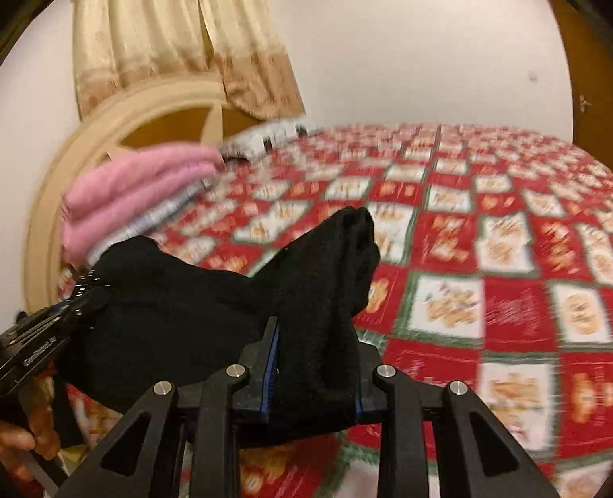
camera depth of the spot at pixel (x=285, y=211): 43 centimetres
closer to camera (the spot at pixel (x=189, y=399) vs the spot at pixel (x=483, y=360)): The spot at pixel (x=189, y=399)
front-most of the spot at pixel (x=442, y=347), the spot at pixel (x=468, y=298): The spot at pixel (x=442, y=347)
